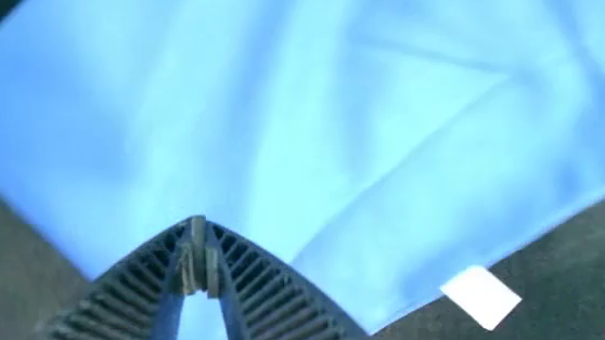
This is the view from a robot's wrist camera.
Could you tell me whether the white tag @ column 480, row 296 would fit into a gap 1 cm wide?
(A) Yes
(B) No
(B)
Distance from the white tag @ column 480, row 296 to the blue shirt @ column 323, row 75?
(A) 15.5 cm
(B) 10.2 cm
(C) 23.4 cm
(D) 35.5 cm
(B)
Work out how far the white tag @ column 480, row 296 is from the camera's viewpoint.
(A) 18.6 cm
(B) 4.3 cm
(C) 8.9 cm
(A)
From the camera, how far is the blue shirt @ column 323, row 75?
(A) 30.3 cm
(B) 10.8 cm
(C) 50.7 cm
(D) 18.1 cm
(D)
